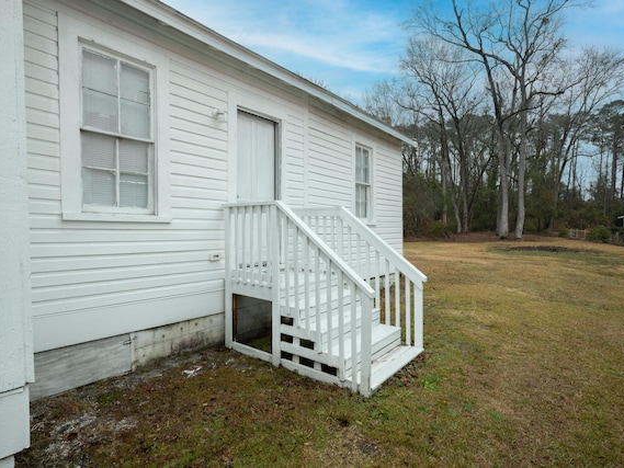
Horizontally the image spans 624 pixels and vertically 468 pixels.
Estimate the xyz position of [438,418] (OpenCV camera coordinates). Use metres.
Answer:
(0.94, 1.38, 2.56)

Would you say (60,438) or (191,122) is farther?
(191,122)

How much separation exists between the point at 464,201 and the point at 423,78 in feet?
32.7

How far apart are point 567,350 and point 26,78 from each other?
5975mm

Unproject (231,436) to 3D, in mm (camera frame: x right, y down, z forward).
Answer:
(-545, 1383, 2335)

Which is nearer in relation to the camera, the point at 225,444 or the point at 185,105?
the point at 225,444

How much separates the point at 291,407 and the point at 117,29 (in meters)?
3.74

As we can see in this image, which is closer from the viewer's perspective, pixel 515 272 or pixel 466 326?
pixel 466 326

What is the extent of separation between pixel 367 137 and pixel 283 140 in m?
2.77

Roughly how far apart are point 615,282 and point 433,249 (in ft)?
30.5

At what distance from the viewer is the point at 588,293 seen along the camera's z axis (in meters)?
7.05

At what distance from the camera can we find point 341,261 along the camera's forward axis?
3033 mm

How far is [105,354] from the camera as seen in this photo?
3.14 metres

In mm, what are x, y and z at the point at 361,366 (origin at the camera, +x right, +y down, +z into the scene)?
(414, 1109, 2863)

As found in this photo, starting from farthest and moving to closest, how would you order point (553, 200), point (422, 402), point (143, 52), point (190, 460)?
point (553, 200) > point (143, 52) > point (422, 402) > point (190, 460)

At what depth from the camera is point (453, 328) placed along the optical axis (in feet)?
15.5

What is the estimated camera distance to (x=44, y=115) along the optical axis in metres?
2.79

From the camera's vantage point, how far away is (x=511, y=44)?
852 inches

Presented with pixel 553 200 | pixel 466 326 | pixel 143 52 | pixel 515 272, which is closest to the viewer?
pixel 143 52

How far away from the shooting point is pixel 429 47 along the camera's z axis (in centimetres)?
2403

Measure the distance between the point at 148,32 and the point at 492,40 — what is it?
81.1 feet

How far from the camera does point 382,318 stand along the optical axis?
531 cm

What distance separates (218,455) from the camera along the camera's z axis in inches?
84.3
